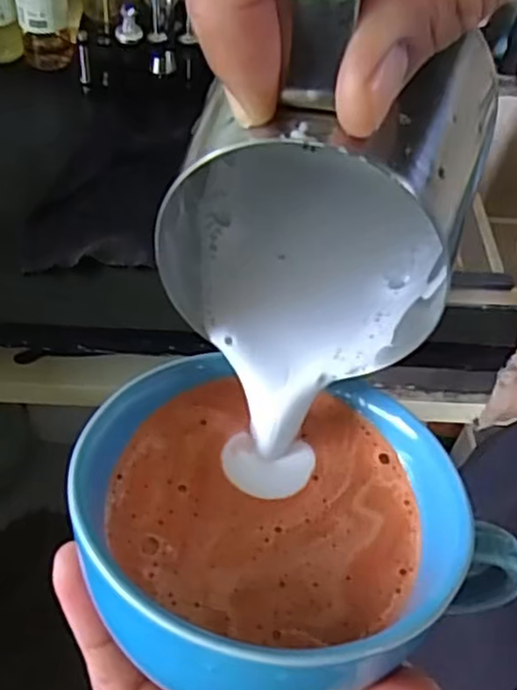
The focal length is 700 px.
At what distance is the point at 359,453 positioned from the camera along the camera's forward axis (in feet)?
0.633

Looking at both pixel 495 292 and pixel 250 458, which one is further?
pixel 495 292

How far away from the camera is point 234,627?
0.517 ft

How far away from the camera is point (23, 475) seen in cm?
147.0

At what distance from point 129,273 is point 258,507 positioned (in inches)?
22.72

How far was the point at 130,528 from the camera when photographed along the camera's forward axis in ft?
0.555

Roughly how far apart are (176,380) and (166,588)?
0.060 meters

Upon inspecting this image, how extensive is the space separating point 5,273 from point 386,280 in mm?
586

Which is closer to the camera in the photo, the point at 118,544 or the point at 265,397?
the point at 118,544

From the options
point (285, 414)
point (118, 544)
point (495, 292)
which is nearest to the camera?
point (118, 544)

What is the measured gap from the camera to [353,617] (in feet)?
0.535

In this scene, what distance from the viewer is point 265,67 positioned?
5.27 inches

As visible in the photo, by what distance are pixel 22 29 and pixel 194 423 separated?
88.7 cm

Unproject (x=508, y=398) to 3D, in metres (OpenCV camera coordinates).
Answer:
(0.266, 0.061, 0.784)

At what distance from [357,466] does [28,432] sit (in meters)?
1.365

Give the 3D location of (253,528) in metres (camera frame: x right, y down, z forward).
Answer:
(-0.002, 0.047, 0.174)

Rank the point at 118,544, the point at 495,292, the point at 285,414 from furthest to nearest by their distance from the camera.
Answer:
the point at 495,292, the point at 285,414, the point at 118,544

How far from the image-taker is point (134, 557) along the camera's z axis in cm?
16.4

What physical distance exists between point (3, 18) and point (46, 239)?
358 mm

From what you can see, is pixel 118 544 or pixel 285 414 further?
pixel 285 414

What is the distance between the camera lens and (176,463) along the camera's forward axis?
0.183 metres

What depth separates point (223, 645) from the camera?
129mm

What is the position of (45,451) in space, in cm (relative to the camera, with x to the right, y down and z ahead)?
(-50.2, 25.1, 157.6)
